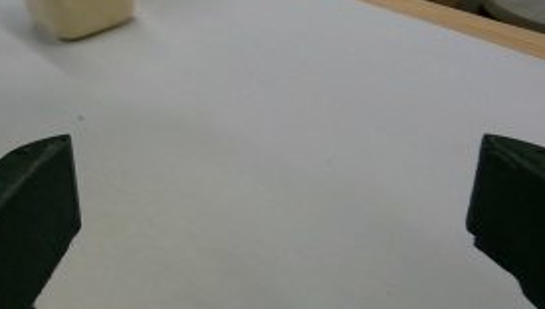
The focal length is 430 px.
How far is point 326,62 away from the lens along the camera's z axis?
342mm

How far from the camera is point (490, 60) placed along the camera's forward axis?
0.353 meters

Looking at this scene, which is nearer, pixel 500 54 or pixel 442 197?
pixel 442 197

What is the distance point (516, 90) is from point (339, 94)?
12.8cm

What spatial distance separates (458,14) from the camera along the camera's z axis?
0.455 metres

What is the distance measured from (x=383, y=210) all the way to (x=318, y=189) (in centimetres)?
3.6

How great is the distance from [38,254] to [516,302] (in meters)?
0.199

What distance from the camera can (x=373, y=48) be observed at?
362 millimetres

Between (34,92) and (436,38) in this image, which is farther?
(436,38)

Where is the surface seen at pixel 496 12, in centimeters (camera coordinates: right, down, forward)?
(82.5, -52.7, 162.6)

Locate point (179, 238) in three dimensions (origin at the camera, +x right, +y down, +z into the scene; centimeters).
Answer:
(-4.7, 4.2, 21.5)

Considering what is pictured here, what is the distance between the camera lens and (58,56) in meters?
0.337

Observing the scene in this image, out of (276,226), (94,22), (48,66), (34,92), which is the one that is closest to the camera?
(276,226)

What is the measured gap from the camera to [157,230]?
0.218 m

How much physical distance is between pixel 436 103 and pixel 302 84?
9.4 centimetres

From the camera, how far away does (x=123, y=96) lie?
301mm

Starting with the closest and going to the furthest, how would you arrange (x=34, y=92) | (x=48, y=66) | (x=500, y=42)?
(x=34, y=92)
(x=48, y=66)
(x=500, y=42)

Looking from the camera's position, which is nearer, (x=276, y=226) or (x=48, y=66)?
(x=276, y=226)

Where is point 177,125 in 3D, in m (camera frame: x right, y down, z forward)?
(-0.063, -0.019, 0.279)

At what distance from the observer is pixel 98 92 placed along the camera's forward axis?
0.304 meters

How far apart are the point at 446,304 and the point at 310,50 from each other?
0.222 metres

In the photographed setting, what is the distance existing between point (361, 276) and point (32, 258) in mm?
161

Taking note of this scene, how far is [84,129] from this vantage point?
0.895ft
